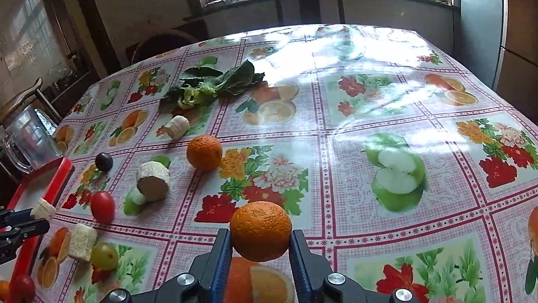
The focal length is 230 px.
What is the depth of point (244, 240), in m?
0.112
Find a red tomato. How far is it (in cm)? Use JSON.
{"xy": [102, 203], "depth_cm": 19.7}
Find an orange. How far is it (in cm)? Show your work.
Position in the image: (260, 225)
Endpoints: (230, 231), (291, 231)
Span in the image = 291 - 230 = 61 px
Physical span: about 3.1 cm
Distance = focal length * physical span / span in the image = 230 * 3.1 / 61 = 11.7 cm
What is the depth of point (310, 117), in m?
0.247
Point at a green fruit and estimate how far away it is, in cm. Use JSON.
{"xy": [104, 257], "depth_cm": 15.6}
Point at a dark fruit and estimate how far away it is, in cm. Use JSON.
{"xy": [104, 162], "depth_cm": 26.6}
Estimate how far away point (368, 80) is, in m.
0.261
